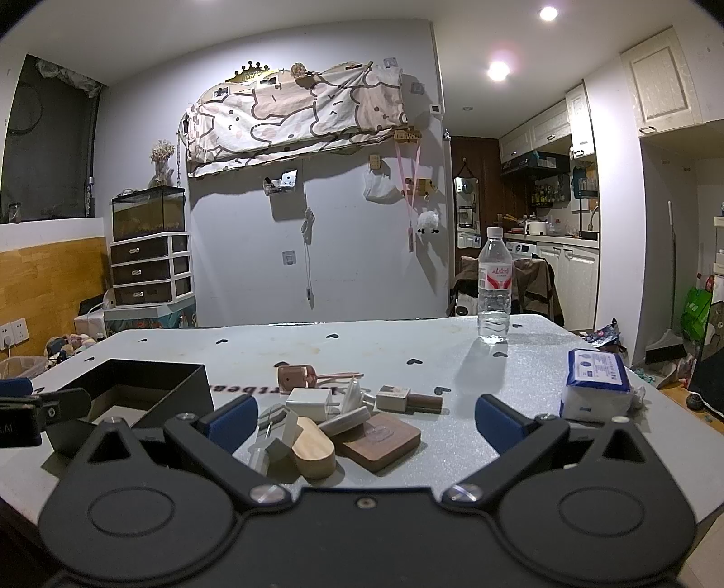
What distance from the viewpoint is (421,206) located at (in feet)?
4.21

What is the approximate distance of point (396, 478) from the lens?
290 millimetres

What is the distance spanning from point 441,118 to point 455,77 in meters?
0.92

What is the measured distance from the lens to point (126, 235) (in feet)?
3.71

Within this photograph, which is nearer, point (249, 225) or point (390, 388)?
point (390, 388)

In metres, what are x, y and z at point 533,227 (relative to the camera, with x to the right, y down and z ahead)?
(1.432, -0.752, 2.619)

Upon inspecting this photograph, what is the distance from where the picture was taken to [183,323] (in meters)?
1.27

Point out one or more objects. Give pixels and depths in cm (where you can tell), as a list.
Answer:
- brown-capped tube [409, 400]: 41.1 cm
- white cube [307, 402]: 39.0 cm
- copper-coloured scoop [295, 375]: 47.4 cm
- dark wooden square coaster [380, 435]: 33.6 cm
- water bottle [494, 290]

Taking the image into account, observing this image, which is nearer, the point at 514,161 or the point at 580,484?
the point at 580,484

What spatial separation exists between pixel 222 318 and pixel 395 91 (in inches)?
47.75

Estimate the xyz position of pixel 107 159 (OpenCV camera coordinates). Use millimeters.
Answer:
(-1348, -795, 1206)

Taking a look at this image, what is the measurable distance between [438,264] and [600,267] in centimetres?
115.6

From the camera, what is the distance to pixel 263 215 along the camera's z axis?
1.31 meters

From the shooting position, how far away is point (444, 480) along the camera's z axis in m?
0.28

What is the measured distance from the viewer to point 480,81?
5.712 ft

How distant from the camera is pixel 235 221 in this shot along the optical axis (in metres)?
1.32

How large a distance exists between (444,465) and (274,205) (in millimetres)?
1250

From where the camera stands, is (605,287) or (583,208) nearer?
(605,287)
